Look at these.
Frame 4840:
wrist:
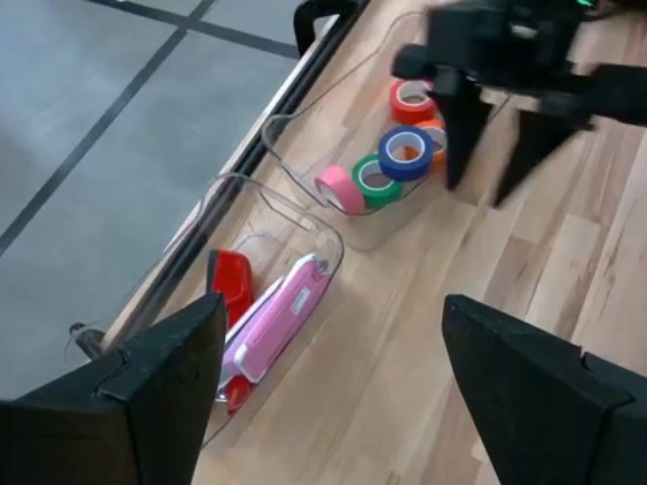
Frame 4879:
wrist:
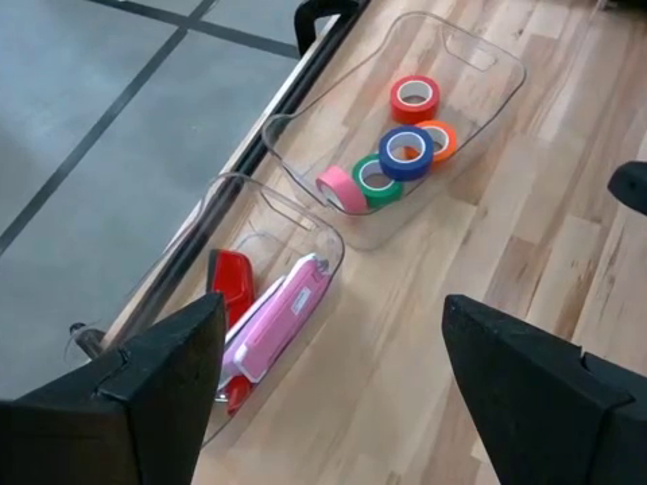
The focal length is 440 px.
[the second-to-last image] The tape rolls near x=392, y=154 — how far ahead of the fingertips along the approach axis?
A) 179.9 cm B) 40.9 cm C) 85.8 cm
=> B
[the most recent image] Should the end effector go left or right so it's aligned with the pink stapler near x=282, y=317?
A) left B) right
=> A
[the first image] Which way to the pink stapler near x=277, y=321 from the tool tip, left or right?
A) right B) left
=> B
